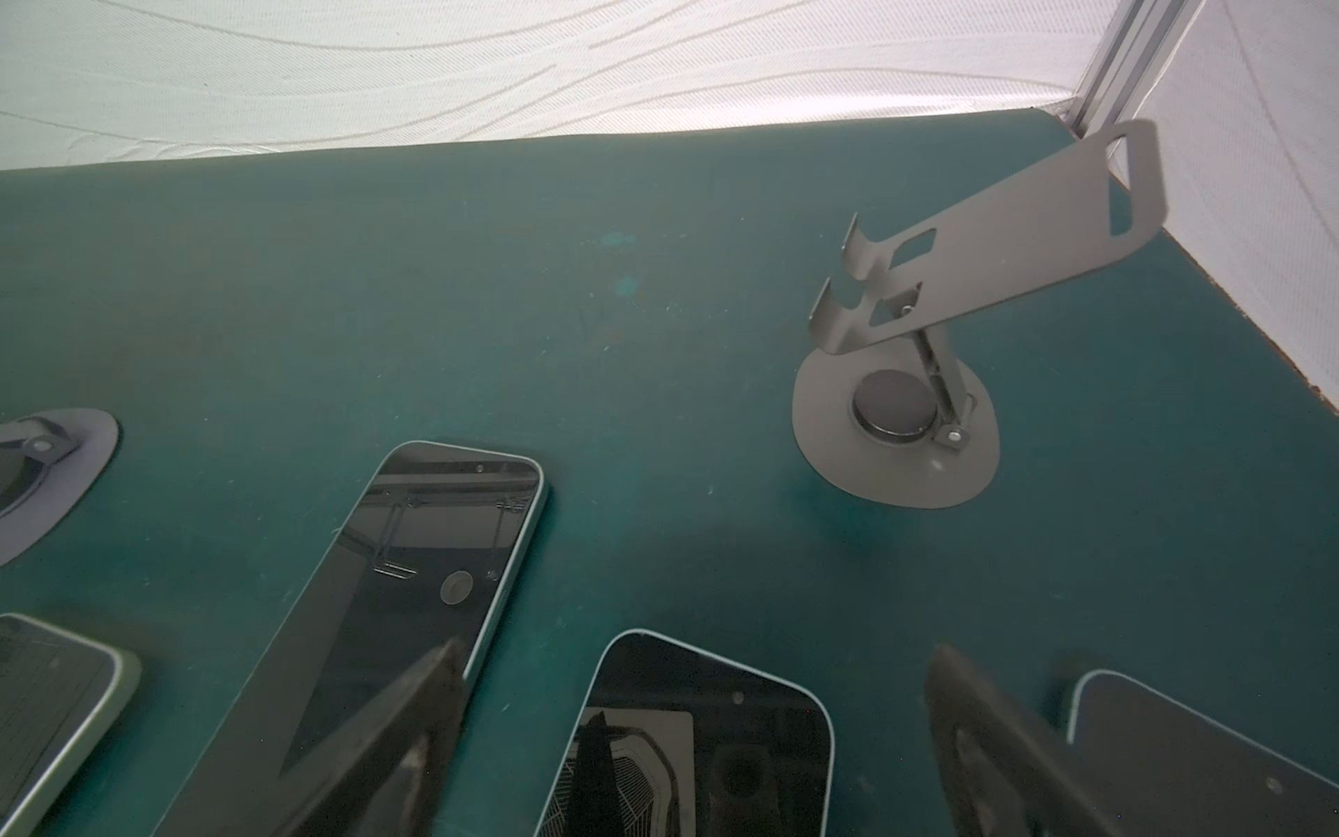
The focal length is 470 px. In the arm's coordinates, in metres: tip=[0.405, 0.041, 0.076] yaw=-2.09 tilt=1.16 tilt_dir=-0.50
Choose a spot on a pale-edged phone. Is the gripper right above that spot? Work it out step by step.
Pale-edged phone: at (695, 748)
Where the gripper would land: (698, 725)
Offset right in the image ≈ -0.001 m
Offset up in the image ≈ -0.005 m
Image right, in the arm's axes = (cos(yaw), sin(yaw)) = (cos(-2.09), sin(-2.09)) = (-0.496, -0.868)
Image up, in the arm's axes = (-sin(yaw), cos(yaw)) = (0.868, -0.496)
Move = offset right · image right + offset up · image up = -0.001 · (-0.496, -0.868) + (-0.005) · (0.868, -0.496) = (-0.004, 0.003) m
Goal = tip + move = (0.405, 0.041) + (-0.004, 0.003) = (0.401, 0.044) m
Distance to move = √((-0.004)² + 0.003²) = 0.005 m
Lined up (within 0.02 m)? 0.005 < 0.02, so yes
